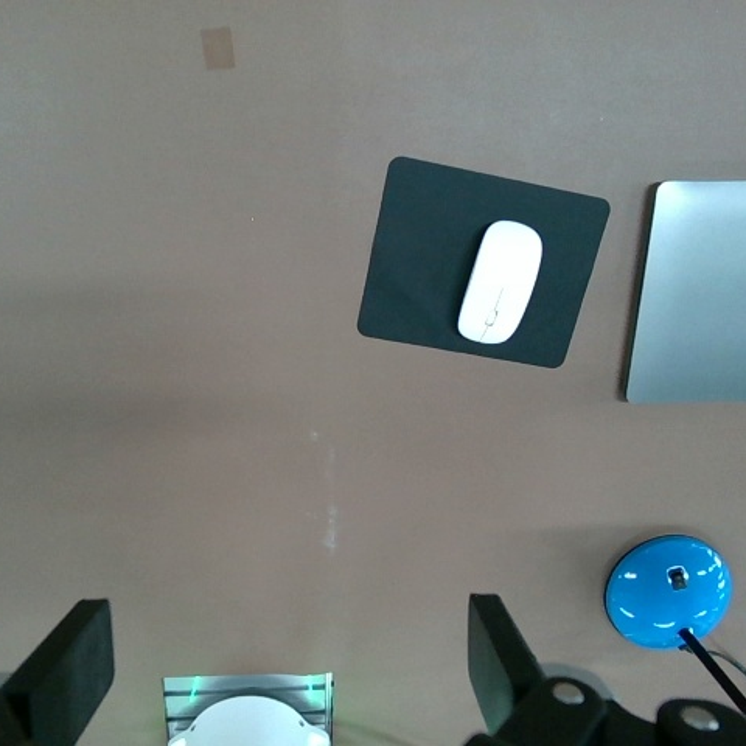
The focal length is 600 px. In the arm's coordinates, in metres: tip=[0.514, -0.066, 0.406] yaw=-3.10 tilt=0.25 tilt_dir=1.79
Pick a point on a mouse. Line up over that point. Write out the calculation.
Mouse: at (501, 280)
Spot straight below the gripper: (298, 301)
Offset right in the picture: about 0.183 m
Offset up in the picture: about 0.016 m
Picture right, in the arm's axes = (cos(yaw), sin(yaw)) = (cos(-3.10), sin(-3.10)) = (-0.999, -0.042)
Picture up, in the arm's axes = (-sin(yaw), cos(yaw)) = (0.042, -0.999)
Move = offset right * picture right + offset up * picture up = 0.183 * (-0.999, -0.042) + 0.016 * (0.042, -0.999) = (-0.182, -0.024) m
Goal = tip + move = (0.514, -0.066) + (-0.182, -0.024) = (0.332, -0.090) m
Distance to move = sqrt((-0.182)^2 + (-0.024)^2) = 0.184 m
Lined up already (within 0.02 m)? 0.184 >= 0.02, so no
